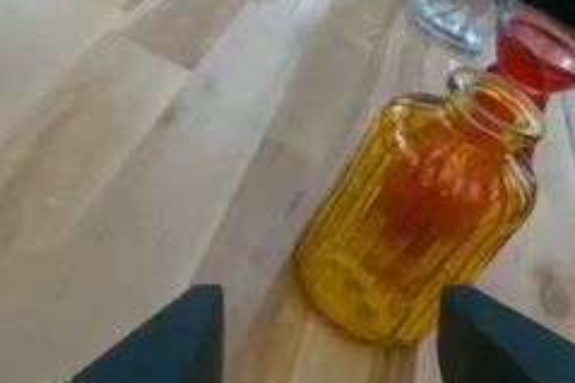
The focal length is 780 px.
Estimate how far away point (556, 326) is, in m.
0.343
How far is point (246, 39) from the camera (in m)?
0.420
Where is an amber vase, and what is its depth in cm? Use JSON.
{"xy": [429, 201], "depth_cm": 24.9}
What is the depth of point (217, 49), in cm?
40.1
